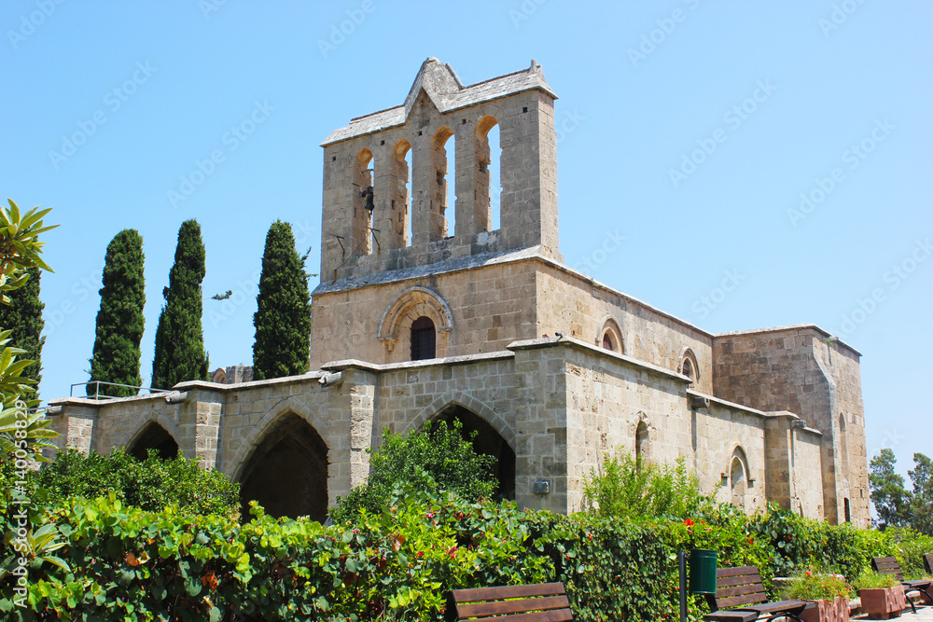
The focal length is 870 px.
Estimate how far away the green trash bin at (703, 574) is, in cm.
733.6
